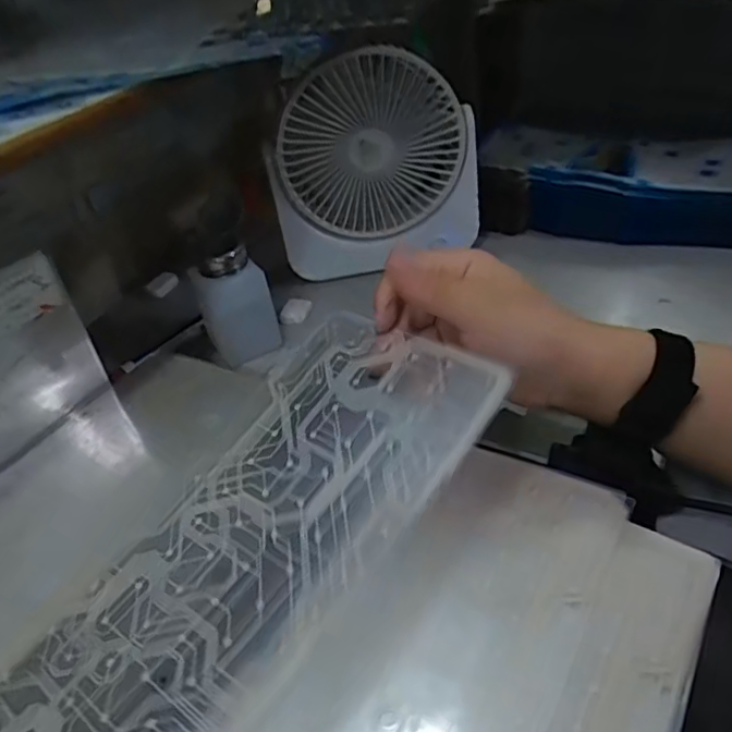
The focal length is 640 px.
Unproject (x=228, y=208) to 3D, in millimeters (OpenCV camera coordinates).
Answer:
(-113, -129, 521)

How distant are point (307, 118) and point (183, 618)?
420 millimetres

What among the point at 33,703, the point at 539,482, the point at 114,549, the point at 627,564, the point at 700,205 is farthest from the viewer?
the point at 700,205

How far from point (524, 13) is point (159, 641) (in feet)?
2.494

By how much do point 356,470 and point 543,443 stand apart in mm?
174

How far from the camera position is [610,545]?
1.071 ft

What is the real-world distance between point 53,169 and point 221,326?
25.9 cm

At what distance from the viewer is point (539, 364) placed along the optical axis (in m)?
0.346

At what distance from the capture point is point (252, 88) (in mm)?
687

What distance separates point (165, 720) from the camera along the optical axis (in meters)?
0.235

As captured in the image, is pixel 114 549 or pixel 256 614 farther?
pixel 114 549

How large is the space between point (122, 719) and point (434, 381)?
7.94 inches

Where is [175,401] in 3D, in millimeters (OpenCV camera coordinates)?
(-132, 25, 443)

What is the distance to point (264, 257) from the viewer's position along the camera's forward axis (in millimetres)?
620

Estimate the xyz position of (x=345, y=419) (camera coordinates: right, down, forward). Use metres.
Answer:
(-0.010, 0.028, 0.328)

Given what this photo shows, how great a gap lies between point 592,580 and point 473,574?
0.189 feet

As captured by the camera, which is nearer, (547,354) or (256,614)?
(256,614)

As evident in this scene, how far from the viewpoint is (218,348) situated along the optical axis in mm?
567

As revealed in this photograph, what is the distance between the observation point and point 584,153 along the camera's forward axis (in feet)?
2.181

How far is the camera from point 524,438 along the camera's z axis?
1.435 feet

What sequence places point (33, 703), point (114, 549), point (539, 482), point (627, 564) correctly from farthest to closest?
1. point (114, 549)
2. point (539, 482)
3. point (627, 564)
4. point (33, 703)

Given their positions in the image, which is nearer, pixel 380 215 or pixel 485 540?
pixel 485 540

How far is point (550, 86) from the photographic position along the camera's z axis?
79.1 cm
